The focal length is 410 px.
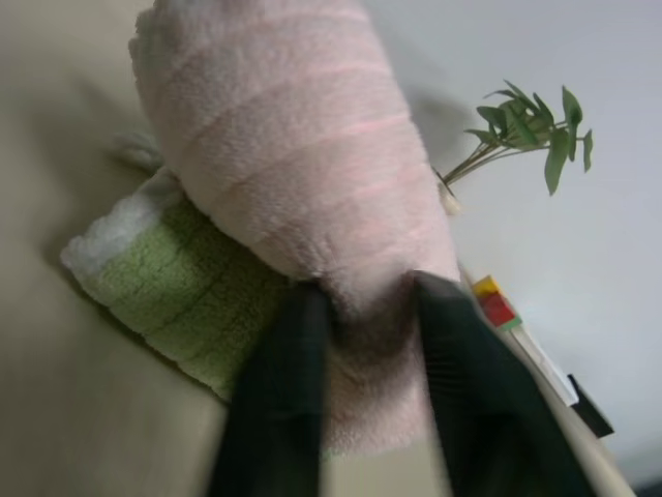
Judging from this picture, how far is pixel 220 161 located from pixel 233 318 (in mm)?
47

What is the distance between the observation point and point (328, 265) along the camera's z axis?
8.5cm

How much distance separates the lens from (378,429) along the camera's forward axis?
0.332ft

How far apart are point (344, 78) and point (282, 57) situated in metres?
0.013

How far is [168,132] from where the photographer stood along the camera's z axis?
8.6 cm

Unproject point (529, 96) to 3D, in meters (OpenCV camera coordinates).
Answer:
(0.358, -0.288, 0.731)

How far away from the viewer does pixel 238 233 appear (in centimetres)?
8.9

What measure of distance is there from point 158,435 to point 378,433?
58mm

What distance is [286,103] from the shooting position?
80 millimetres

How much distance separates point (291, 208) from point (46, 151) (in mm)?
102

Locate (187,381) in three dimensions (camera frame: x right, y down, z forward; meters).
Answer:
(-0.043, 0.038, 0.121)

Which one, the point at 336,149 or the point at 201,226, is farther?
the point at 201,226

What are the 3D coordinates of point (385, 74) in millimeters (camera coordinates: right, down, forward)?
(12, -42, 93)

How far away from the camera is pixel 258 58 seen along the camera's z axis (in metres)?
0.079

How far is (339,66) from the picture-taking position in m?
0.083

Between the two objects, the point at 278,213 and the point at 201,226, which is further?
the point at 201,226

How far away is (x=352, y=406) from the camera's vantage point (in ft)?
0.319

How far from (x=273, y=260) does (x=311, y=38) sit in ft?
0.151

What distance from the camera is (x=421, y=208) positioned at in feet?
0.319

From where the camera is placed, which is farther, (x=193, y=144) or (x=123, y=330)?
(x=123, y=330)

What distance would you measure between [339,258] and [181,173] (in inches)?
1.57
